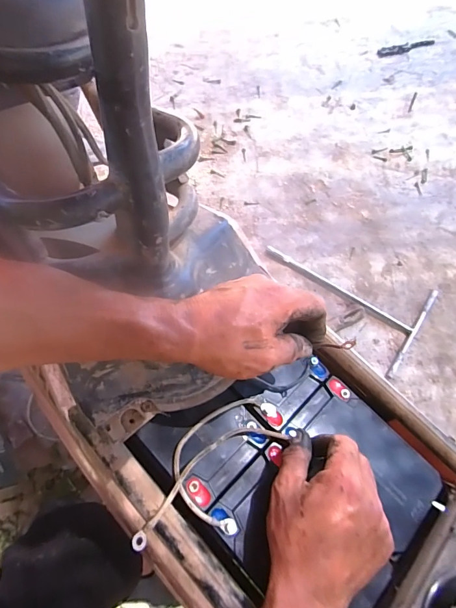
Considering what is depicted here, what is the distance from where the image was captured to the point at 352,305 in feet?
2.143

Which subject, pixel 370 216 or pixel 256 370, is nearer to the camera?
pixel 256 370

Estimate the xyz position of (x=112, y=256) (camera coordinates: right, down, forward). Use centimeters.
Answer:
(-9.5, -3.9, 30.5)

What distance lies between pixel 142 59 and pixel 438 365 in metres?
0.629

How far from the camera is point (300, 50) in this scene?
2.856 ft

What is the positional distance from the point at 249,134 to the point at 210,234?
0.498 m

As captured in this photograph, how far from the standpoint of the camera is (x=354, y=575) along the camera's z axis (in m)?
0.270

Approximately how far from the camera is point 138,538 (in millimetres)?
297

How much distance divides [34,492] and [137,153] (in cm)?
56.1

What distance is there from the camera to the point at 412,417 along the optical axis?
0.379 m

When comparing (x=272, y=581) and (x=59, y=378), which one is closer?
(x=272, y=581)

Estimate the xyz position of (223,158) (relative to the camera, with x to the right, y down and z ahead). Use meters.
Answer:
(-0.009, -0.301, 0.771)

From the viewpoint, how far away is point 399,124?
789mm

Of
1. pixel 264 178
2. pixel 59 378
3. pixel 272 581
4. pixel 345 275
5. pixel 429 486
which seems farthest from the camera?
pixel 264 178

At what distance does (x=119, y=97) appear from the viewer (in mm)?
209

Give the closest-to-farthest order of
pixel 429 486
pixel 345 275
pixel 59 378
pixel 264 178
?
pixel 59 378 < pixel 429 486 < pixel 345 275 < pixel 264 178

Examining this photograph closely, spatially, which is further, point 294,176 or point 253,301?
point 294,176

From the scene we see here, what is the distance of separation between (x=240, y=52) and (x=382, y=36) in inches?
13.09

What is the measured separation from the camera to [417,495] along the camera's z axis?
359 millimetres

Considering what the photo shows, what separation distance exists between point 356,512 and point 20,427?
542 mm

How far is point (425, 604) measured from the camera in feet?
0.988

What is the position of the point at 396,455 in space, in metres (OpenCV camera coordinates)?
(0.170, 0.152, 0.374)

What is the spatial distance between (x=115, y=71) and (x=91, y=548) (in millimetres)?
440
